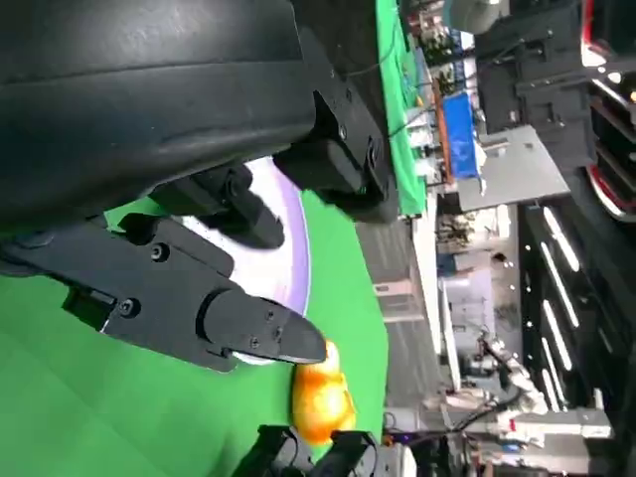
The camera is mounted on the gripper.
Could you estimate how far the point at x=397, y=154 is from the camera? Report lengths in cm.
105.2 cm

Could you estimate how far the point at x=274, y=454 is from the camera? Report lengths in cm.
23.8 cm

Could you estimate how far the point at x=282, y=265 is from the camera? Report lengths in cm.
38.7 cm

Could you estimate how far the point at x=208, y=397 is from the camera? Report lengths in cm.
26.3 cm

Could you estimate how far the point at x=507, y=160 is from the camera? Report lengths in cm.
152.1 cm

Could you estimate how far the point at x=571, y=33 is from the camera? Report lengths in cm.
208.9 cm

